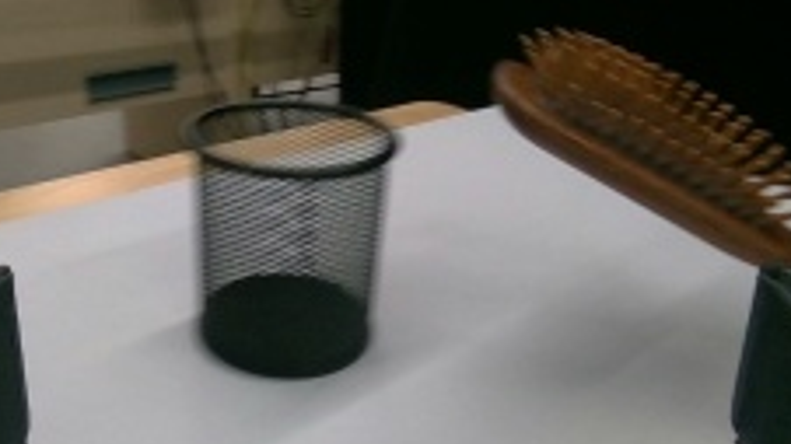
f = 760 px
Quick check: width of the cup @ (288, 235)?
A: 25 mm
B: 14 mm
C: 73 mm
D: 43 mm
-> C: 73 mm
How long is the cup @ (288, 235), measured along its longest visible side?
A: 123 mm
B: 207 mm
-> A: 123 mm
